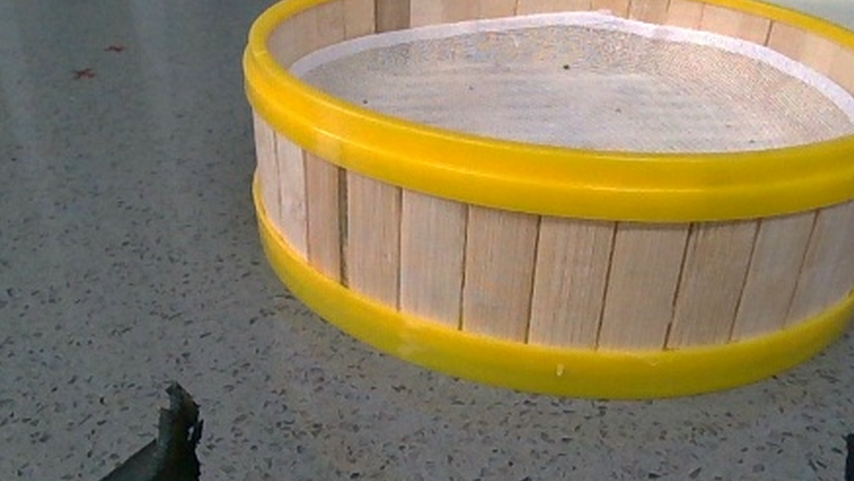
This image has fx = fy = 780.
Q: Moving forward 200 millimeters along where it's aimed, does the hand stay short of the steamer basket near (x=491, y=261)? Write 1 for yes and 0 for no.
A: 0
